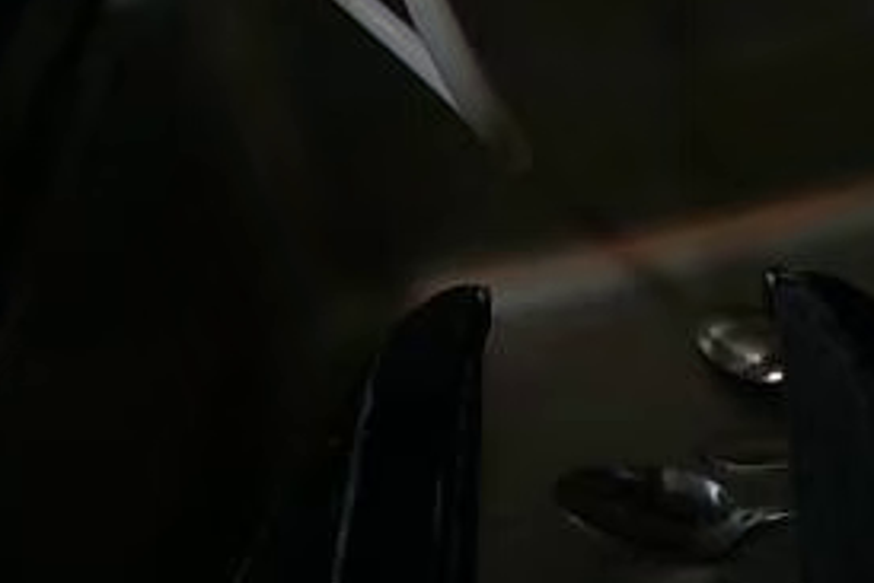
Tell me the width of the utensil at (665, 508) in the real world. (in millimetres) roughly 33 mm
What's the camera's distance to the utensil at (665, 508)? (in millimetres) Around 467 mm.
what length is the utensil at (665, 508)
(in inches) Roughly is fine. It's 3 in long.
